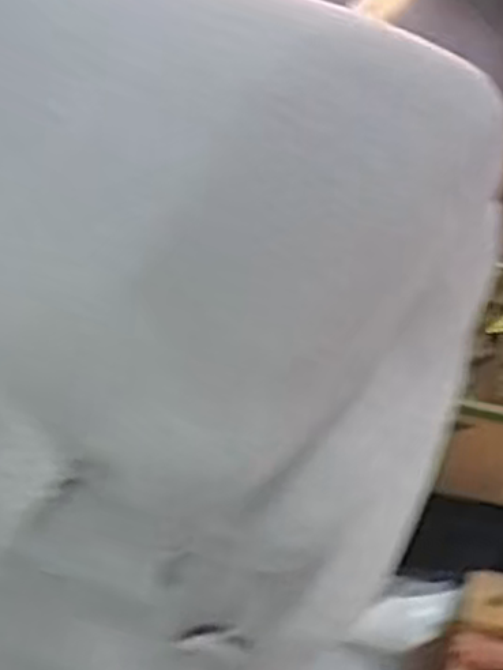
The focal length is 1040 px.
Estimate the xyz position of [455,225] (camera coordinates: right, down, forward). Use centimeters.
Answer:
(6.2, -3.3, 31.0)

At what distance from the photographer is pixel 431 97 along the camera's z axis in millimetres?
322

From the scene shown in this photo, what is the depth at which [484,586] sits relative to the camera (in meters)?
0.545

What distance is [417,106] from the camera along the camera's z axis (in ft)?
1.033

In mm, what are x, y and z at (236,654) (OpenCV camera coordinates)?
(-5, 104, 335)

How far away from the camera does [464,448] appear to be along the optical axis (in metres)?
0.586

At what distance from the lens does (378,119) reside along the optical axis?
30.8 centimetres

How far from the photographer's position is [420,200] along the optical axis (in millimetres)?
305

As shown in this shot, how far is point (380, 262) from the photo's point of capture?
31.2cm

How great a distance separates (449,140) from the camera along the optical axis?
313mm

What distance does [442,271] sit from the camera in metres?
0.317

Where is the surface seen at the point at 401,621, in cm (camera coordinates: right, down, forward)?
(8.6, 16.6, 58.5)
